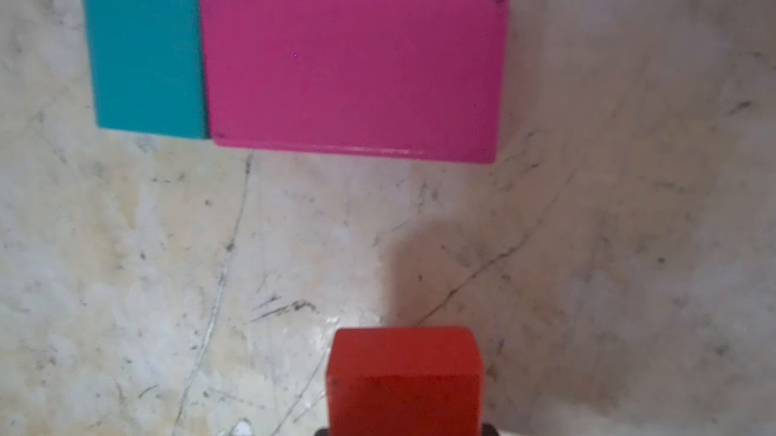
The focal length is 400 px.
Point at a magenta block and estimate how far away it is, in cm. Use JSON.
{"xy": [359, 71], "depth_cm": 7.9}
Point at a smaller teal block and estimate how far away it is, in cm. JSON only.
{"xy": [144, 24], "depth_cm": 8.8}
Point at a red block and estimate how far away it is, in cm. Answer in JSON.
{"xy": [403, 378], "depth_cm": 8.0}
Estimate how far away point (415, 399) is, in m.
0.081
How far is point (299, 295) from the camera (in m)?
0.111
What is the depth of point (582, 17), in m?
0.081
